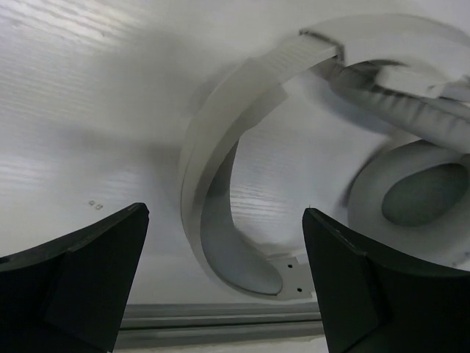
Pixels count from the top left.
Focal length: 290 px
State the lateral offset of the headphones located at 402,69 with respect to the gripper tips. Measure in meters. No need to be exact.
0.08 m right.
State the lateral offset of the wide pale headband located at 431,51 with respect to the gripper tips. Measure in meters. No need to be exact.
0.09 m right.
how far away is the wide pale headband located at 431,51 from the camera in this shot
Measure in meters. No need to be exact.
Approximately 0.13 m.
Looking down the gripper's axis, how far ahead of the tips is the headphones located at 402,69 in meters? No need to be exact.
Approximately 0.04 m.
